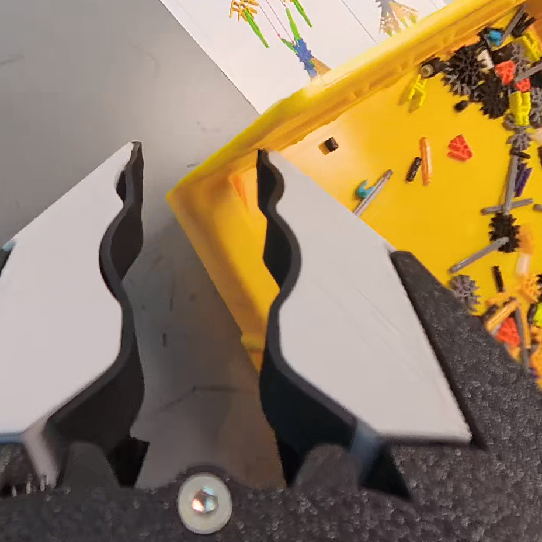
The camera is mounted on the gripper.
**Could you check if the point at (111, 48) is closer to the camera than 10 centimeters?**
No.

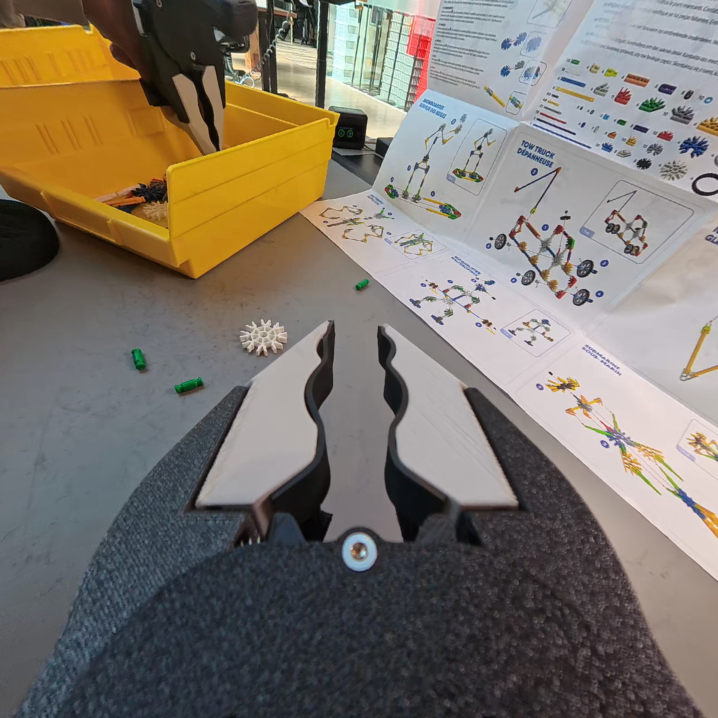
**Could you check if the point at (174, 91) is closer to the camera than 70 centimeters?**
Yes.

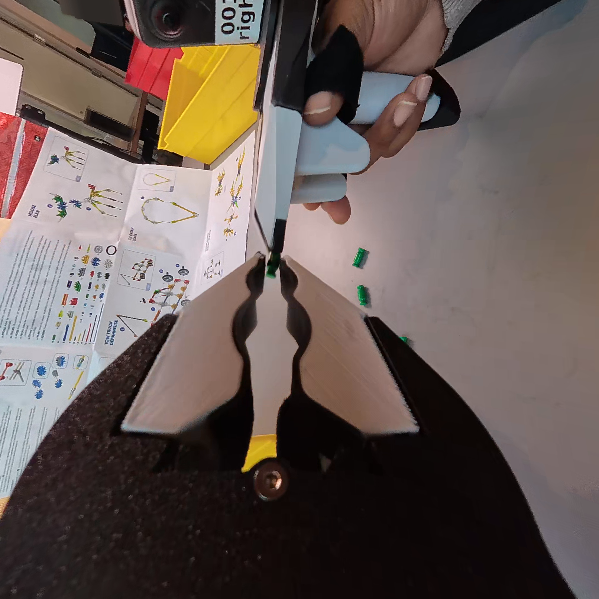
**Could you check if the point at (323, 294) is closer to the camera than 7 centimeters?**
No.

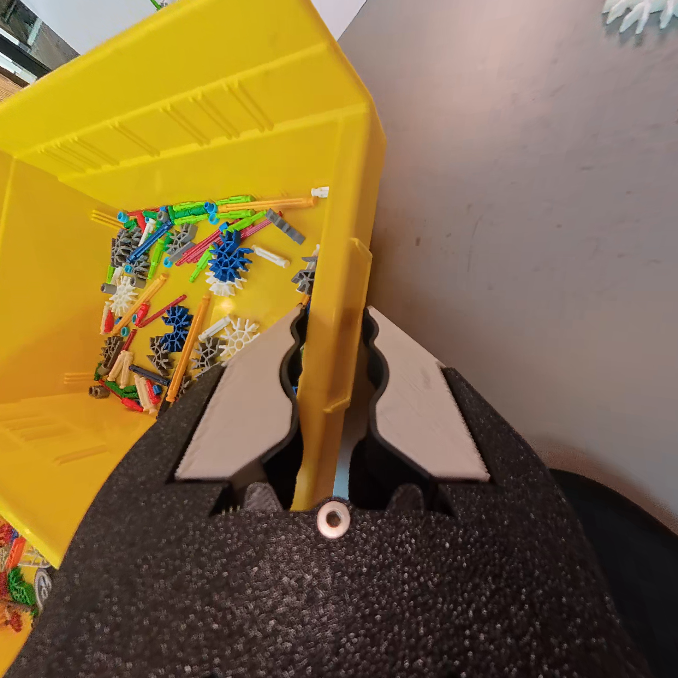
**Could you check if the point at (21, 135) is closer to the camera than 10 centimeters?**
No.

